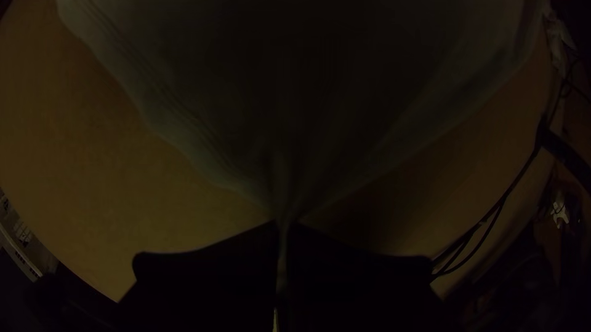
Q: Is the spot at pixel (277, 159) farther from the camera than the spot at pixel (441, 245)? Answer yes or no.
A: No.
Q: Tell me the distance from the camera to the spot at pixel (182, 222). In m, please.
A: 0.110
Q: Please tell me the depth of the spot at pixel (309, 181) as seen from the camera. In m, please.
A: 0.094
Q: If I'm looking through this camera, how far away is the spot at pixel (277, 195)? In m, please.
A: 0.096
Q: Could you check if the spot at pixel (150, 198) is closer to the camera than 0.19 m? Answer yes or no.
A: Yes.
